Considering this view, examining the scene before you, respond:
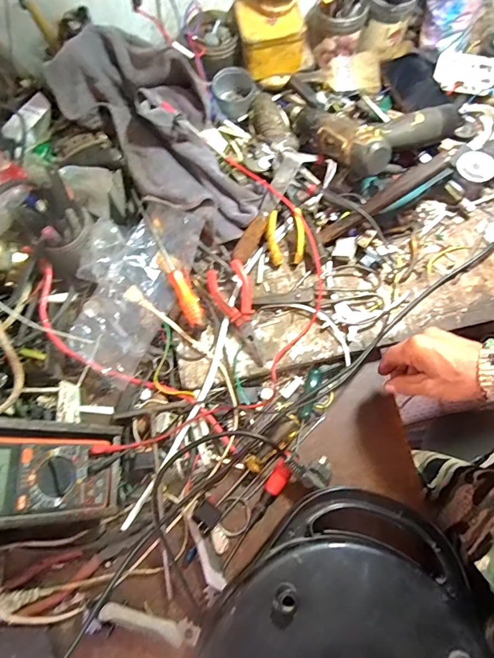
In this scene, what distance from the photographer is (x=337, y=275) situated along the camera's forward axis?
594 millimetres

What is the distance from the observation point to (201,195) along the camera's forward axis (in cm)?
56.7

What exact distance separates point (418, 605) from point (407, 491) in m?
0.14

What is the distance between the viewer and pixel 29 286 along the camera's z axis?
1.841 feet

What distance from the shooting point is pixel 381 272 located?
0.59 metres

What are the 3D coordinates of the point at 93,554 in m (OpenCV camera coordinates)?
(-0.190, 0.279, 0.494)

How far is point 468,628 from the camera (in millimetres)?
417

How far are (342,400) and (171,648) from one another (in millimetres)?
366

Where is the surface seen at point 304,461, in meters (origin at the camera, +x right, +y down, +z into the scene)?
(0.077, 0.178, 0.535)

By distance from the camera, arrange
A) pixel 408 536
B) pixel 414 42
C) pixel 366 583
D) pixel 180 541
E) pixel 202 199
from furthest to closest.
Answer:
pixel 414 42 → pixel 202 199 → pixel 180 541 → pixel 408 536 → pixel 366 583

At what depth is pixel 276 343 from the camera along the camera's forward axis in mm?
557

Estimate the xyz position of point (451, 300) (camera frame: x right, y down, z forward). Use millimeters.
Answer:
(296, -41, 578)

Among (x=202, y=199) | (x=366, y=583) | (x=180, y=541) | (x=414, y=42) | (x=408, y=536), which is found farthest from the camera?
(x=414, y=42)

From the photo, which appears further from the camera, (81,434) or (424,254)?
(424,254)

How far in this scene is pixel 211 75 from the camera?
66.2 centimetres

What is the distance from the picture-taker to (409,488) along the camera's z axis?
1.750 feet

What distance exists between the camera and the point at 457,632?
16.16 inches

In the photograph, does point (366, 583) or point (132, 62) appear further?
point (132, 62)

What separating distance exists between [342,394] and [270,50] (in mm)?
559

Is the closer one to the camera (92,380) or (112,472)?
(112,472)

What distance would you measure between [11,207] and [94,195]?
107 millimetres

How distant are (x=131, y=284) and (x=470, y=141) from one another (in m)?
0.62

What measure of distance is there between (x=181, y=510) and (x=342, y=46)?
762mm
